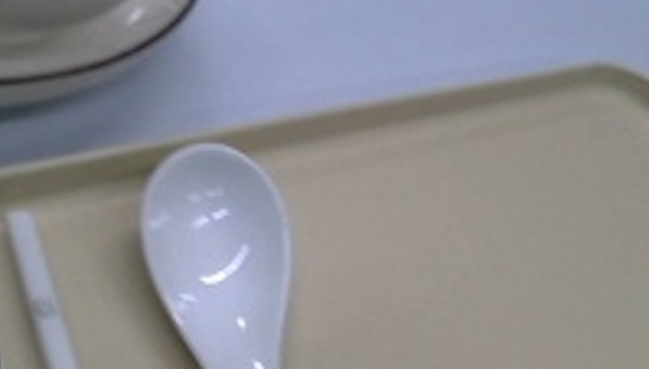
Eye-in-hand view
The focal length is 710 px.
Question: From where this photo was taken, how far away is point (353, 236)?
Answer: 23.1 centimetres

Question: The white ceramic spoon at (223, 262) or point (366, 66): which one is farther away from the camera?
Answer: point (366, 66)

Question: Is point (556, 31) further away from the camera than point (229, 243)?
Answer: yes

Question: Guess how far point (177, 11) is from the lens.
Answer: 23.2 centimetres

